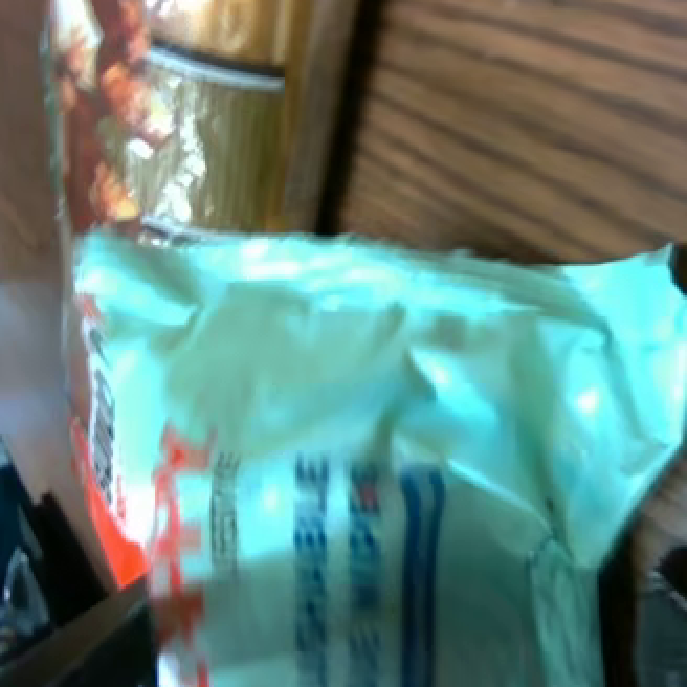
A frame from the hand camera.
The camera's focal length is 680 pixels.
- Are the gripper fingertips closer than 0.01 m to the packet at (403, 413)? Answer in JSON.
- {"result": false}
